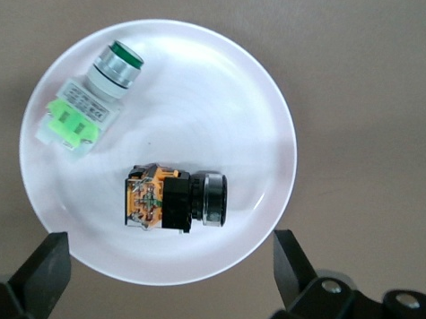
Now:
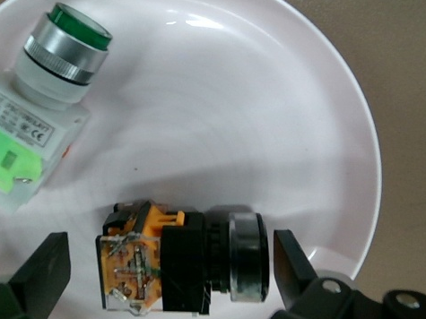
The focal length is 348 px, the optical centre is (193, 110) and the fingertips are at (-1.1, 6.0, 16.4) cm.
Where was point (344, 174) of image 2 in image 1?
[278, 154]
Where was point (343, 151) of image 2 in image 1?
[278, 140]
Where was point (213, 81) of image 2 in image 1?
[201, 92]
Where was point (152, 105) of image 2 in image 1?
[163, 103]
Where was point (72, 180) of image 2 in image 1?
[108, 148]
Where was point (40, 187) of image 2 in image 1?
[89, 151]
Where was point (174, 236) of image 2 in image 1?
[172, 181]
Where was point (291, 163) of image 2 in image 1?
[246, 145]
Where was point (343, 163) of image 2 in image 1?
[277, 148]
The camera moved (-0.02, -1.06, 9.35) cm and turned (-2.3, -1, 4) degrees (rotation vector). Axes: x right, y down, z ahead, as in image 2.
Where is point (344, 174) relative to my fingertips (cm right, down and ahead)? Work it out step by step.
Match in image 1: (278, 154)
Lens distortion: small
Without the rotation = (278, 154) rotated by (2.3, 1, -4) degrees = (286, 134)
Shift in x = 286 - 344 = -58 px
Pixels from centre = 286 - 193 = 93 px
Depth = (focal length * move right - pixels from centre * move ahead) / shift = (348 * (-0.02) - 93 * 9.35) / (-58) = (-6.96 - 869.55) / (-58) = -876.51 / (-58) = 15.1 cm
Right of the camera = (x - centre x) * depth / focal length = (344 - 193) * 15.1 / 348 = 6.6 cm
Down from the camera = (y - centre y) * depth / focal length = (174 - 110) * 15.1 / 348 = 2.8 cm
From the fingertips = (right, down, depth) - fingertips = (6.6, 2.8, 15.1) - (-1.1, 6.0, 16.4) = (7.7, -3.2, -1.3) cm
If I closed now, would that point be between the fingertips? no
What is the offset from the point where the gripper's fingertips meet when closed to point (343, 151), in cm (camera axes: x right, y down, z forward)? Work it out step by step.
Match in image 1: (278, 140)
Lens distortion: small
Without the rotation = (278, 140) rotated by (2.3, 1, -4) degrees = (286, 120)
Shift in x = 286 - 343 = -57 px
Pixels from centre = 286 - 193 = 93 px
Depth = (focal length * move right - pixels from centre * move ahead) / shift = (348 * (-0.02) - 93 * 9.35) / (-57) = (-6.96 - 869.55) / (-57) = -876.51 / (-57) = 15.4 cm
Right of the camera = (x - centre x) * depth / focal length = (343 - 193) * 15.4 / 348 = 6.6 cm
Down from the camera = (y - centre y) * depth / focal length = (151 - 110) * 15.4 / 348 = 1.8 cm
From the fingertips = (right, down, depth) - fingertips = (6.6, 1.8, 15.4) - (-1.1, 6.0, 16.4) = (7.7, -4.2, -1.0) cm
If I closed now, would that point be between the fingertips? no
